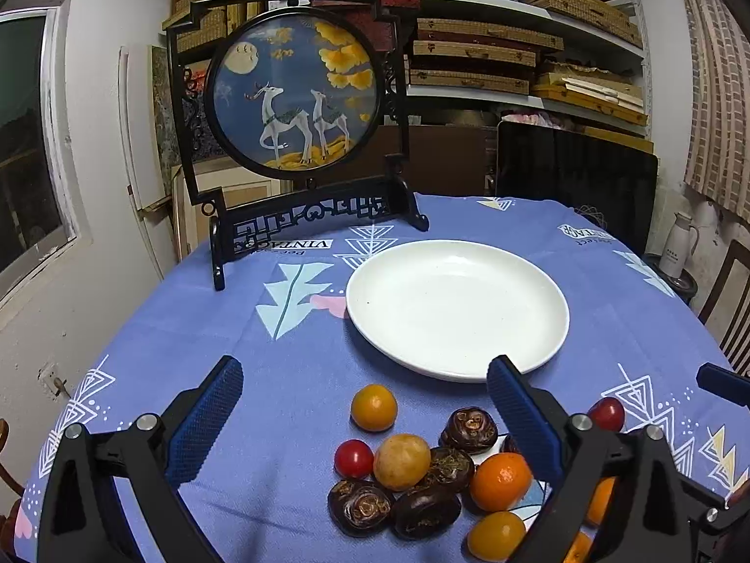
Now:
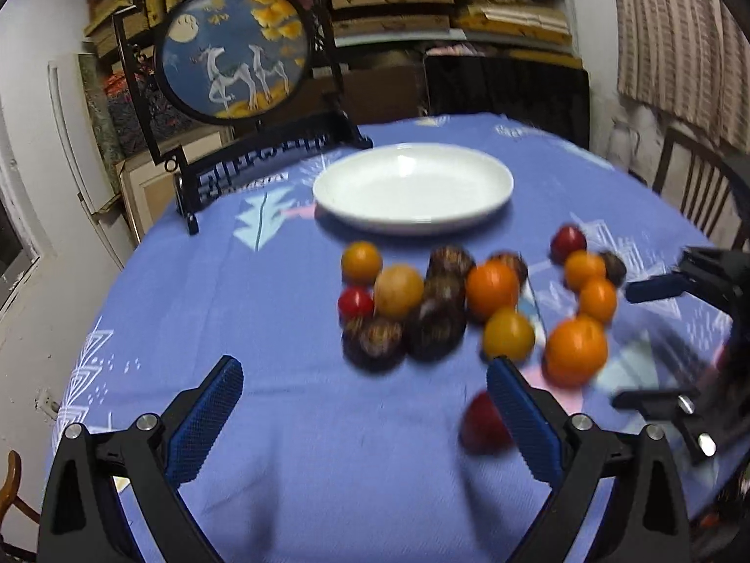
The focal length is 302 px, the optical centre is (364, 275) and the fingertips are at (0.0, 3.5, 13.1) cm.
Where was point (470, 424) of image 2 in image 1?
out of view
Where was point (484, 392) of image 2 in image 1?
out of view
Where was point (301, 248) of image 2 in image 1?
[319, 356]
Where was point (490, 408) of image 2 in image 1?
out of view
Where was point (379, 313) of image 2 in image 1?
[374, 480]
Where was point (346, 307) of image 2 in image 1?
[342, 461]
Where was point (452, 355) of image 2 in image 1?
[436, 537]
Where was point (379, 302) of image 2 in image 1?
[377, 471]
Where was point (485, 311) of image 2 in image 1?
[485, 504]
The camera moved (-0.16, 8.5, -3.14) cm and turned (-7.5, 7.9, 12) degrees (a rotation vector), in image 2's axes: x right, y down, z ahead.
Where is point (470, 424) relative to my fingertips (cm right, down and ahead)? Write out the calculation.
In image 1: out of view, so can't triangulate
Depth ~ 13.8 cm
Right of the camera ~ 5.6 cm
Down from the camera ~ 7.9 cm
From the fingertips = (right, down, depth) - fingertips = (5.6, 7.9, 13.8) - (0.0, 3.5, 13.1) = (5.6, 4.4, 0.7) cm
If I closed now, would that point be between the fingertips? no
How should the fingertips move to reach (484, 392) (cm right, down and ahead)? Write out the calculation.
In image 1: out of view, so can't triangulate
Depth ~ 14.8 cm
Right of the camera ~ 6.6 cm
Down from the camera ~ 6.5 cm
From the fingertips = (right, down, depth) - fingertips = (6.6, 6.5, 14.8) - (0.0, 3.5, 13.1) = (6.6, 3.0, 1.7) cm
If I closed now, would that point be between the fingertips? no
